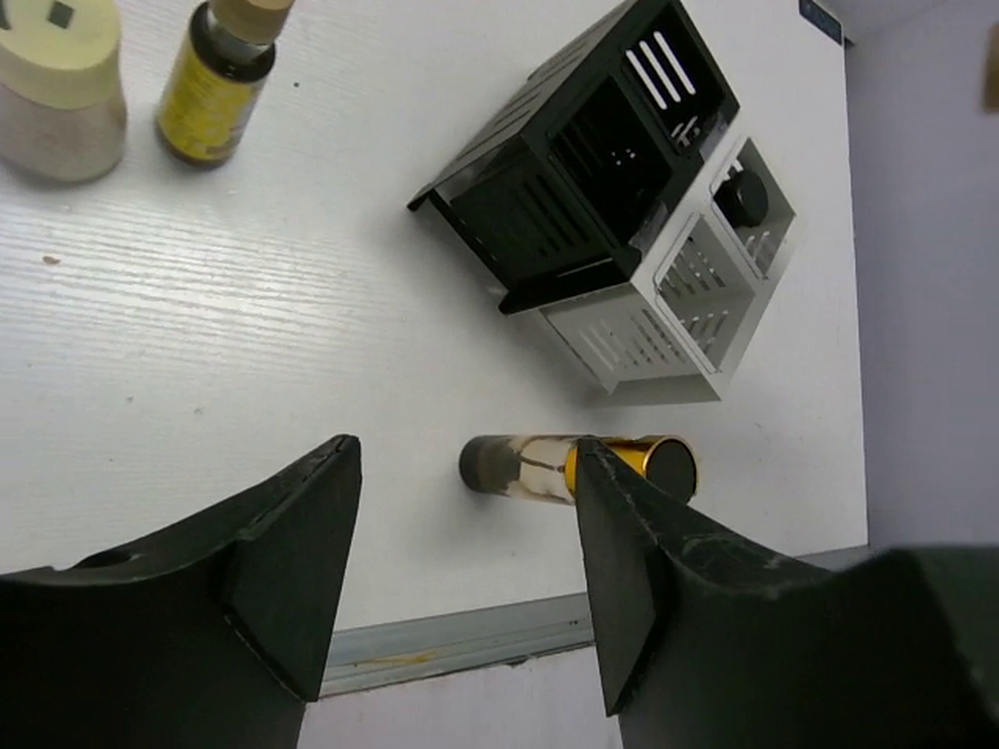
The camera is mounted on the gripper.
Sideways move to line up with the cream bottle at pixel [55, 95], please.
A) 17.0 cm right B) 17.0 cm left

B)

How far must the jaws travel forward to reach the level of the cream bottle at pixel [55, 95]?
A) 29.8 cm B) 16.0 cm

B)

